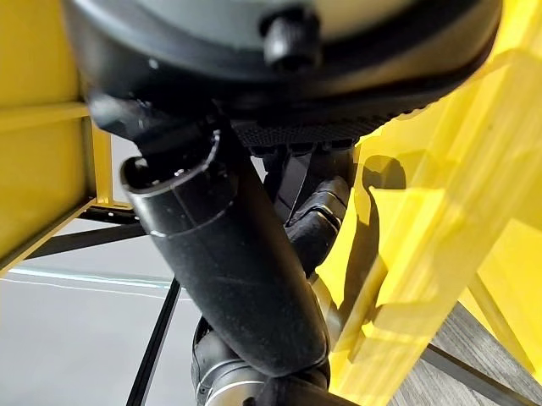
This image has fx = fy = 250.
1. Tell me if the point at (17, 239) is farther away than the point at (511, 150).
yes
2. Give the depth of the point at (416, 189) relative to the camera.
4.5 inches
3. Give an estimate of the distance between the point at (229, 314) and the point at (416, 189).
3.8 inches
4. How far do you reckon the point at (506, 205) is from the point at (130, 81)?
5.5 inches
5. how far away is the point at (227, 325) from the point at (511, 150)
4.8 inches
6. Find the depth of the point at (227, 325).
2.7 inches
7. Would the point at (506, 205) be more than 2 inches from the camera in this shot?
yes
